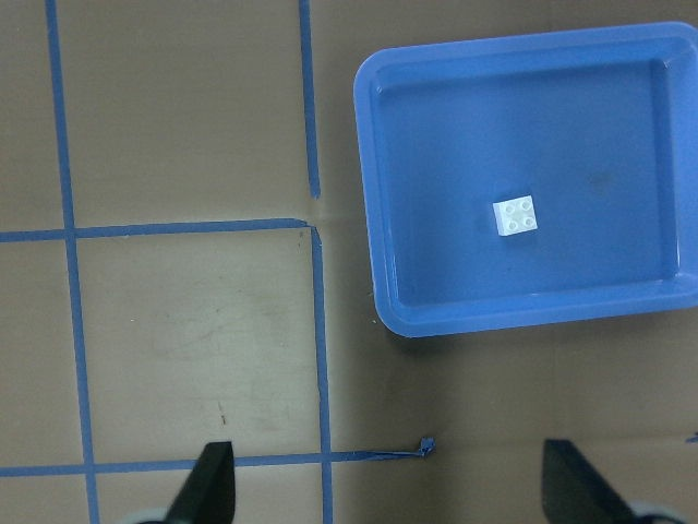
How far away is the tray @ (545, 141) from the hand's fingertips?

approx. 420 mm

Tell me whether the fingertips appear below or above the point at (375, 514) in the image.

above

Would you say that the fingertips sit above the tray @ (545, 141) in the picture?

no

